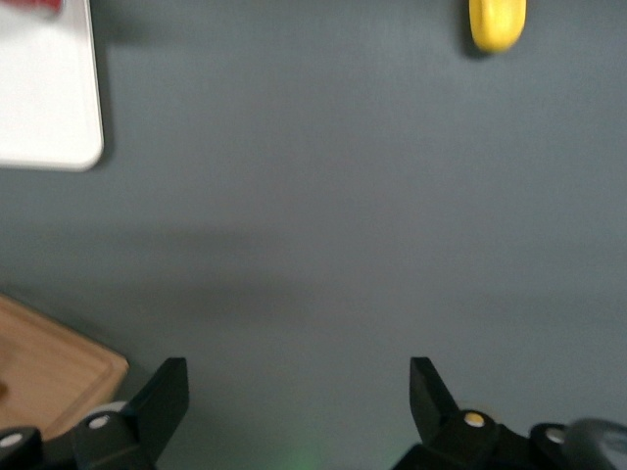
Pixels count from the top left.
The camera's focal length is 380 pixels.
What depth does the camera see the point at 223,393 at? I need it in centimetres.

53.1 cm

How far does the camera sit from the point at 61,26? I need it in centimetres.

40.5 cm

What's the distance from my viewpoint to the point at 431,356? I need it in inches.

20.4 in

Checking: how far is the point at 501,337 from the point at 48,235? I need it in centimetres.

60.6 cm

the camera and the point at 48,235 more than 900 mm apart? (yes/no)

no

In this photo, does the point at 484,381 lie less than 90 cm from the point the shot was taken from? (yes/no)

yes

